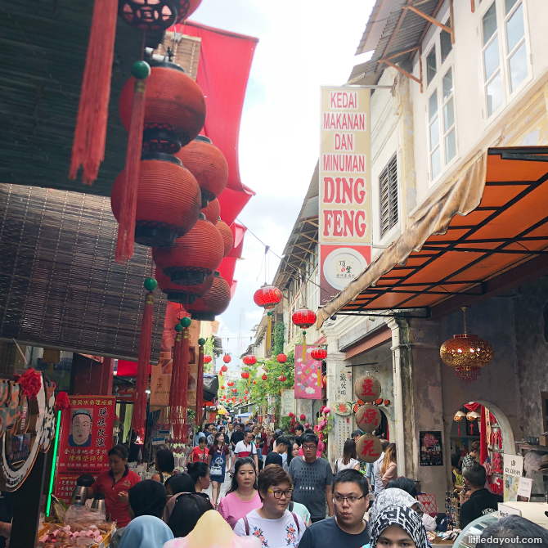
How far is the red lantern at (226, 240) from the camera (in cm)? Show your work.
Endpoints: (219, 219), (228, 253)
True size ≈ 35.6 cm
Size in the image = √((228 - 219)² + (253 - 219)²) = 35 px
Focal length ≈ 530 px
Depth = focal length · true size / size in the image = 530 · 35.6 / 35 = 539.1 cm
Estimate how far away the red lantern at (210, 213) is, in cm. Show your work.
Endpoints: (208, 202), (219, 219)
True size ≈ 17.8 cm
Size in the image = √((219 - 208)² + (219 - 202)²) = 20 px
Depth = focal length · true size / size in the image = 530 · 17.8 / 20 = 471.7 cm
